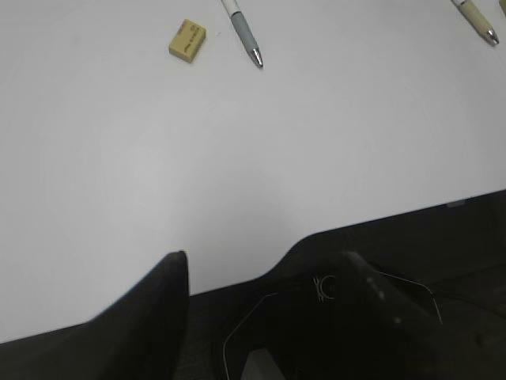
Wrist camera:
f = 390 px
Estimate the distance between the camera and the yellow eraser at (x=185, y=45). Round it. 34cm
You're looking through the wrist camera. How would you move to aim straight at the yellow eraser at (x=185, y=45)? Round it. 6cm to the left, then 6cm up
